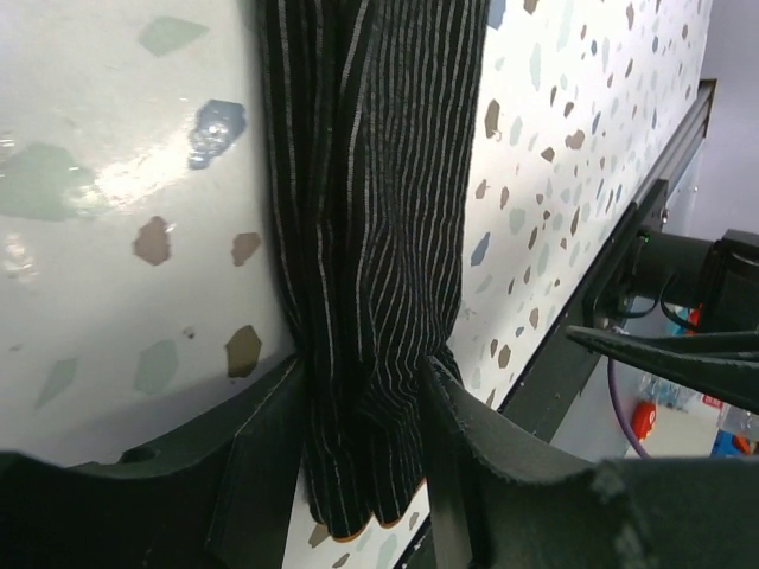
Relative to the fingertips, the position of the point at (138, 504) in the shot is lower.
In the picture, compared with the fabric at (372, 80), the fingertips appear lower.
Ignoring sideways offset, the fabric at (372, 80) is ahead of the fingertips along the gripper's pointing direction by 48 millimeters.
